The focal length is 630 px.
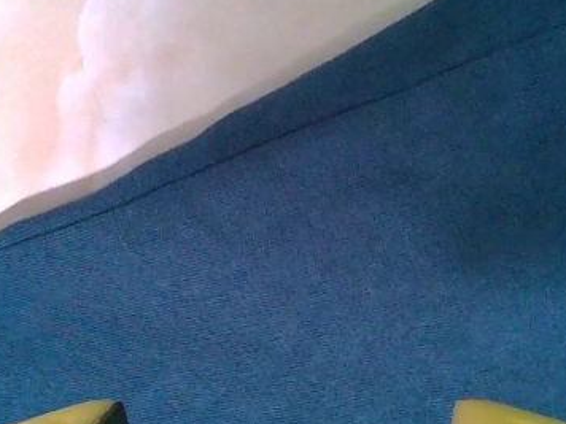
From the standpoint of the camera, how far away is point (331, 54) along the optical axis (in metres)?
0.116

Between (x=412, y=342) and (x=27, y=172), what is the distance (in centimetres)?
9.0

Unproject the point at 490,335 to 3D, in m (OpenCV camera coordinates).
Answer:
(0.040, 0.024, 0.121)

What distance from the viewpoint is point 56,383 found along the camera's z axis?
0.148 metres

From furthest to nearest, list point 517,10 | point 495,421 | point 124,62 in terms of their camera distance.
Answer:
point 124,62
point 517,10
point 495,421

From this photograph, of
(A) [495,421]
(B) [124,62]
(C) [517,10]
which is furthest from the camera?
(B) [124,62]

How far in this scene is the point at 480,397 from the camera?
0.409 feet

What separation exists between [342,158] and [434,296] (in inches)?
1.28

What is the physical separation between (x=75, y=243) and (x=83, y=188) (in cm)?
1.2

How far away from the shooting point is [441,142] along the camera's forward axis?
0.373 ft

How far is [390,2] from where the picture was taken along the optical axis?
11.0 centimetres

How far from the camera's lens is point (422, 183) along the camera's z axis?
0.117 m

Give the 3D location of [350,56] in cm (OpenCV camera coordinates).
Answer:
(1.2, -2.9, 11.4)

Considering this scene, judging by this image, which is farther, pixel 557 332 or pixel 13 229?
pixel 13 229

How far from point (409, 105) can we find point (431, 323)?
43 mm

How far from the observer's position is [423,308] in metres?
0.123

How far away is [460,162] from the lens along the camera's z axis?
0.114 m

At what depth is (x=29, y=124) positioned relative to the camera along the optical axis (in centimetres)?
13.4

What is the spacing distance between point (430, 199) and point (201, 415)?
0.232 ft

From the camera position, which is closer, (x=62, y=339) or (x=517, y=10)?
(x=517, y=10)

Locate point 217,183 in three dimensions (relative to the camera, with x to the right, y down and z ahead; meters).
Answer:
(-0.013, -0.006, 0.126)

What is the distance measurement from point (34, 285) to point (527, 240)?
10.6 cm

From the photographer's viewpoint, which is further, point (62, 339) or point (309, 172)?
point (62, 339)
